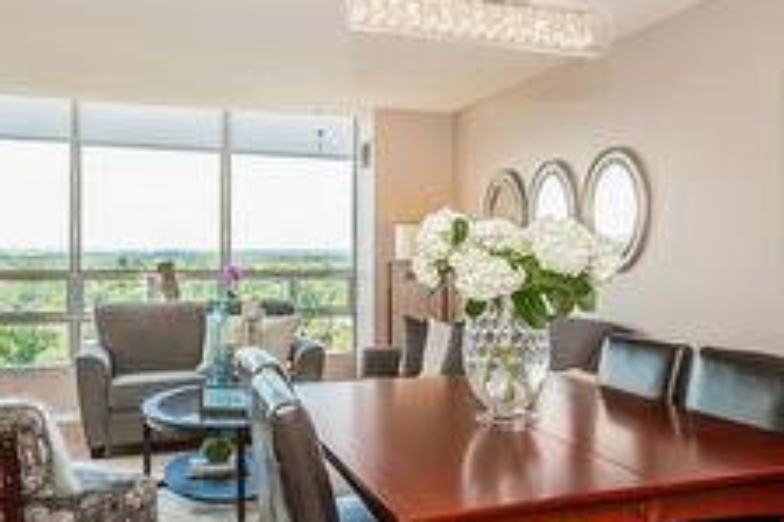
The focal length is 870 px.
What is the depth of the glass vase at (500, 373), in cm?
234.4
